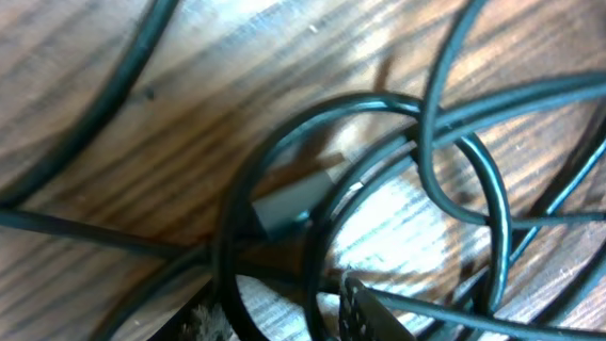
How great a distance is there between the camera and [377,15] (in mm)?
87

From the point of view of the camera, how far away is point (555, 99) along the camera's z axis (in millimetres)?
99

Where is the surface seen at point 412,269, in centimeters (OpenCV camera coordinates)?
(3.4, 3.1, 10.8)

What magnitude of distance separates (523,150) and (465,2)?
0.05 m

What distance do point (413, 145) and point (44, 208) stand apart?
0.315 ft

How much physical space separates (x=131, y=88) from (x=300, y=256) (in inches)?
2.41

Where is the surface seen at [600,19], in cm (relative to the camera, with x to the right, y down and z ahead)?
(8.4, -4.3, 10.0)

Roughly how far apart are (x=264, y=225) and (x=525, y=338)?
88 millimetres

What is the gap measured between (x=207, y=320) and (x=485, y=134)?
8.9cm

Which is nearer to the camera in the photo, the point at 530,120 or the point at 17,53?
the point at 17,53

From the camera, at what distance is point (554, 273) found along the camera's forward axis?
0.12 metres

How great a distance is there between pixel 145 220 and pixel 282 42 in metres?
0.06

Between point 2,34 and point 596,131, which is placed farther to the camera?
point 596,131

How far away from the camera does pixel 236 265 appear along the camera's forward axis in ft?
0.31

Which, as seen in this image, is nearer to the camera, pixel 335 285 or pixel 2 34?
pixel 2 34

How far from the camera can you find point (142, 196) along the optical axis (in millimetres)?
86

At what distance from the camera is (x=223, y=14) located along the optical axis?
0.08 metres

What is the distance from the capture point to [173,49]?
8.0 centimetres

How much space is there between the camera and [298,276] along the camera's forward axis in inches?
3.86

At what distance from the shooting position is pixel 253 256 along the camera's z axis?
9.5 cm

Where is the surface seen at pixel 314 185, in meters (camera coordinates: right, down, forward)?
(0.003, 0.004, 0.093)
